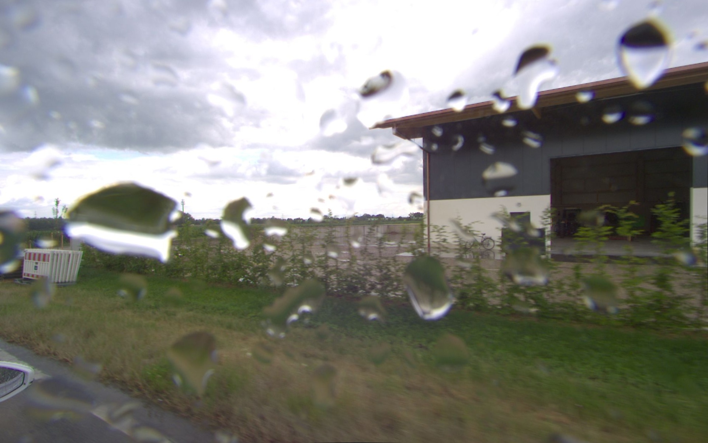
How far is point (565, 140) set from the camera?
19865 mm

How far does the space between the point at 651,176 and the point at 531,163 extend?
921 inches

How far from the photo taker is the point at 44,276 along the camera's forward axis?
12.1 meters

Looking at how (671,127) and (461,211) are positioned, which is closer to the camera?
(671,127)

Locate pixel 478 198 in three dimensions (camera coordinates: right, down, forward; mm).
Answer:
(7687, -1758, 22355)

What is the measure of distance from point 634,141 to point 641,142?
0.30 metres

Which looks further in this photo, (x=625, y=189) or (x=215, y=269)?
(x=625, y=189)

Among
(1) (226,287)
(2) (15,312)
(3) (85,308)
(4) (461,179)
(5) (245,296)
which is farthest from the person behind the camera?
(4) (461,179)

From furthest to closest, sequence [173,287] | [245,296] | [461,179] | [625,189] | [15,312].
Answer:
[625,189], [461,179], [173,287], [245,296], [15,312]

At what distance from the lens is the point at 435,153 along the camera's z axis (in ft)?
77.8

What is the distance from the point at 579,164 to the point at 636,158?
4.70 m

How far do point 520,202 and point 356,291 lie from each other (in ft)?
53.9

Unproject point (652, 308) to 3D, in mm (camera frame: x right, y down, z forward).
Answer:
(4490, 1154, 5456)

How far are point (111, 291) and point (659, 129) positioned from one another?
953 inches

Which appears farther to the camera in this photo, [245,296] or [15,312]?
[245,296]

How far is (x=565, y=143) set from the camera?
1985 centimetres

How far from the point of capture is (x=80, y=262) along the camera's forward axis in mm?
12552

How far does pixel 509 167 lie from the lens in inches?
843

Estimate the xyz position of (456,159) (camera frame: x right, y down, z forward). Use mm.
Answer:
(6503, -4189, 23022)

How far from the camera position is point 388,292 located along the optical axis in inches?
301

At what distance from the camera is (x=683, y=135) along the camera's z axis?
17.3 meters

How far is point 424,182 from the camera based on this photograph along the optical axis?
24.2m

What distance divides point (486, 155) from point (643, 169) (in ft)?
78.1
